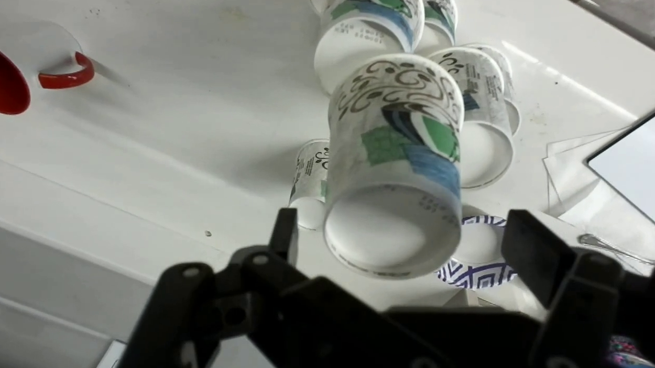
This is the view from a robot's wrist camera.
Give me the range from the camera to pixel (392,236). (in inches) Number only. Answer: 7.8
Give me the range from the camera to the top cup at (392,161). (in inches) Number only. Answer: 7.2
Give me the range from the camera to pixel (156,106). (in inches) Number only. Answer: 21.5
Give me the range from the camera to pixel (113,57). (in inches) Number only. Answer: 20.1
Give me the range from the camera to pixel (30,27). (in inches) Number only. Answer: 18.9
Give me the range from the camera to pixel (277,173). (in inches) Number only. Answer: 23.0
